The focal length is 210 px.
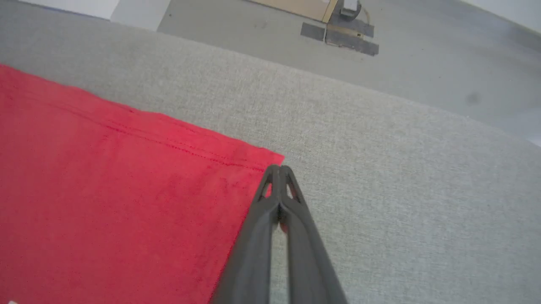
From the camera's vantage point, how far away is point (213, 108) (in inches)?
7.06

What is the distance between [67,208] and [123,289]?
0.07 m

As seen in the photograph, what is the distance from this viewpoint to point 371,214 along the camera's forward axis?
0.17 meters

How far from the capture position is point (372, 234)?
0.17 meters

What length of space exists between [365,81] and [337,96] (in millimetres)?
506

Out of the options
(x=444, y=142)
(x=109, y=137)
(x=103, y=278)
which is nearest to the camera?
(x=103, y=278)

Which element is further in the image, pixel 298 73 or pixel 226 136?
pixel 298 73

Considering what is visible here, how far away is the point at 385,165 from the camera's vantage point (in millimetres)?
187

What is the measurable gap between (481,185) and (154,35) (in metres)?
0.35

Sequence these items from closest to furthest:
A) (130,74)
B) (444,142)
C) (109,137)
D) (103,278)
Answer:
1. (103,278)
2. (109,137)
3. (130,74)
4. (444,142)

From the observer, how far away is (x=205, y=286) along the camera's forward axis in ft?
0.42

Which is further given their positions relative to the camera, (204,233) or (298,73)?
(298,73)

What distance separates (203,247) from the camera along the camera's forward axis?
0.454ft

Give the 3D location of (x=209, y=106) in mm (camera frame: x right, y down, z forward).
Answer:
(-53, -38, 180)

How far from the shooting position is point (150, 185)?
0.15 meters

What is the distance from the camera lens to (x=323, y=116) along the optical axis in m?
0.20

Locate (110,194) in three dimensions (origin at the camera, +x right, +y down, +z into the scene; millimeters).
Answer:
(-112, 30, 143)

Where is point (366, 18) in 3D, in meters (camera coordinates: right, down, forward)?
(0.319, -0.440, 0.678)

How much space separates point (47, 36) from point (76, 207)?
0.558 ft

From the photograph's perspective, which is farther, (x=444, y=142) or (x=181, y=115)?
(x=444, y=142)

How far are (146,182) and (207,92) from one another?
89mm

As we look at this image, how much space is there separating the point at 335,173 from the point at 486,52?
0.99 m

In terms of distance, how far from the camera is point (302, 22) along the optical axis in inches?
25.77
